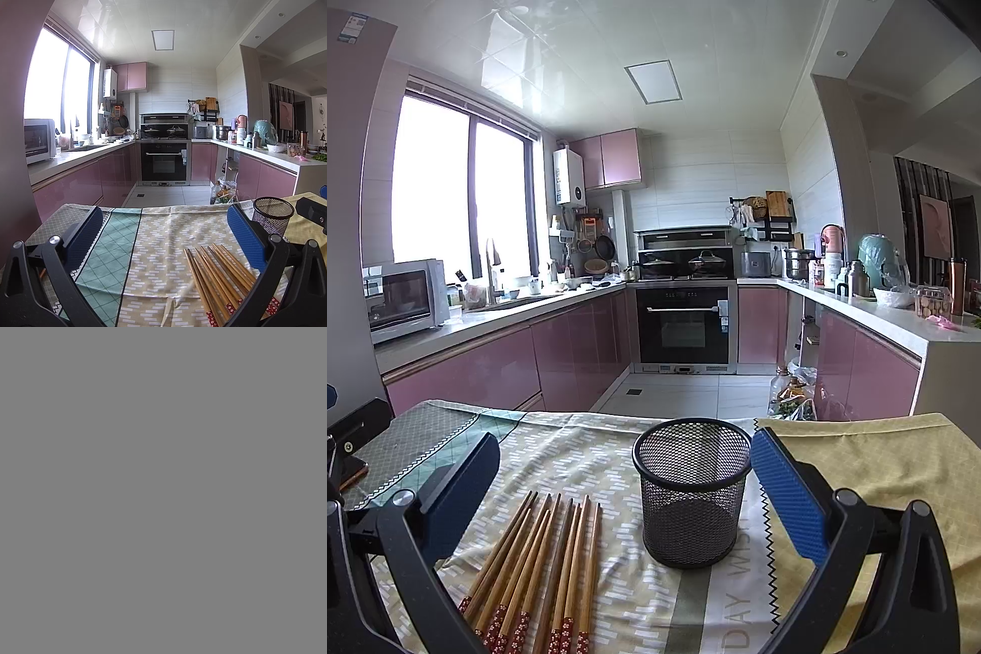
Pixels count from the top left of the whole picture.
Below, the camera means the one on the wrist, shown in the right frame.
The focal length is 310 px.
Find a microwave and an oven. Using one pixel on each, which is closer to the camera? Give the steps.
Microwave: pixel (405, 297), depth ≈ 84.9 cm
Oven: pixel (685, 327), depth ≈ 249.7 cm
Compare the depths: 84.9 < 249.7
Answer: microwave
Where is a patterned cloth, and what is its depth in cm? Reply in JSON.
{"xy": [571, 453], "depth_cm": 37.5}
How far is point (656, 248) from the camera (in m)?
2.820
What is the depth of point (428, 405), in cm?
51.9
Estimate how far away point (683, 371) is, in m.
2.611
